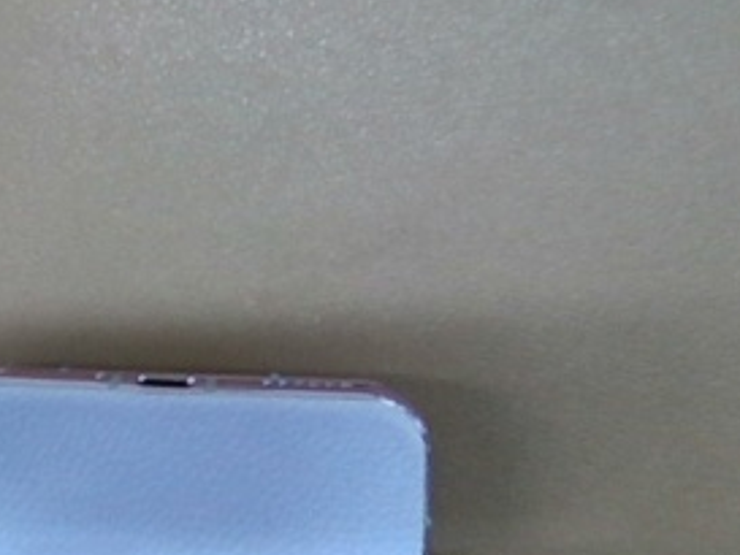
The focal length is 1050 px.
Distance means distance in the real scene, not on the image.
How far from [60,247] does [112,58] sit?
3.0 centimetres

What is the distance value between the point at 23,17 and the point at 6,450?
2.59 inches

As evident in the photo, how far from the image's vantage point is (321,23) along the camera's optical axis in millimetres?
158

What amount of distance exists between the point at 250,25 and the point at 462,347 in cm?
5.8

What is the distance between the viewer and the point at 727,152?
165 millimetres

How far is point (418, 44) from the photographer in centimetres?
16.0

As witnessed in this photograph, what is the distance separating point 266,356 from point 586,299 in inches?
1.91

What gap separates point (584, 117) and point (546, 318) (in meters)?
0.030

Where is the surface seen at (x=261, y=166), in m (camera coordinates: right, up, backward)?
(-0.017, 0.017, -0.159)

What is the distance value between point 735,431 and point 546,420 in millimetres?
27

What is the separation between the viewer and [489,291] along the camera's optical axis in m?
0.164

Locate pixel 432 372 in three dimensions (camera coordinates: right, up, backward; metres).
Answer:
(0.009, -0.014, -0.164)

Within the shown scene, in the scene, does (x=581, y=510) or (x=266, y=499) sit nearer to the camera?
(x=266, y=499)

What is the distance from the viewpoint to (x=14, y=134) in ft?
0.510

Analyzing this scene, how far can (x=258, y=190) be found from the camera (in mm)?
159

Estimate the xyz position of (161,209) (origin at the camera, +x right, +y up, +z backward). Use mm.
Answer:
(-32, 10, -158)

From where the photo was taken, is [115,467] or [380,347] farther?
[380,347]

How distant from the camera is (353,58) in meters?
0.159

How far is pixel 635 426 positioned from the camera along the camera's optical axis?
167 millimetres

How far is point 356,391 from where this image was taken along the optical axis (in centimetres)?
14.9
